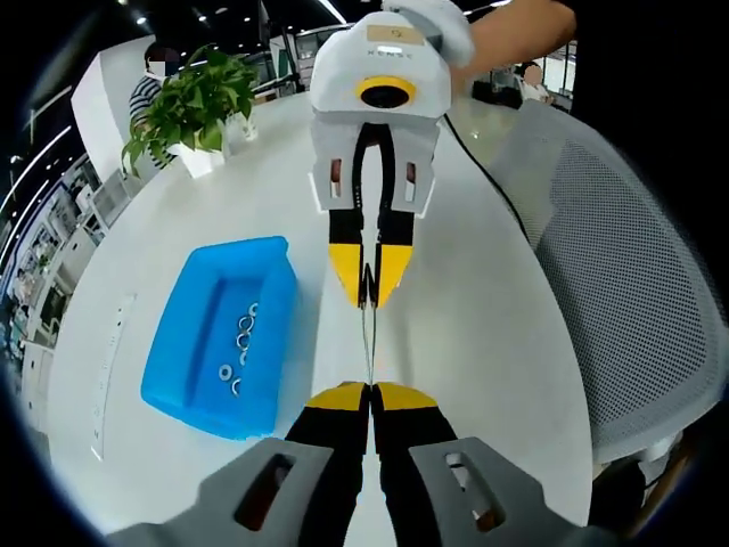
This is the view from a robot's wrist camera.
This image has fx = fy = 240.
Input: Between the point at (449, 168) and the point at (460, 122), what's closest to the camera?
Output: The point at (449, 168).
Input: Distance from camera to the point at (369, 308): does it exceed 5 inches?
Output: Yes.
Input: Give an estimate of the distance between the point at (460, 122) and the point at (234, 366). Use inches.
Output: 148.1 inches.
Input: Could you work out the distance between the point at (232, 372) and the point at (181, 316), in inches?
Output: 3.1 inches.
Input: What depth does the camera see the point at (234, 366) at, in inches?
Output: 7.1 inches.
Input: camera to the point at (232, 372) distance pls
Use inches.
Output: 6.9 inches.
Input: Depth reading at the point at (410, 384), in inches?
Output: 6.4 inches.
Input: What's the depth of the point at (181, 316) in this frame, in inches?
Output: 7.1 inches.
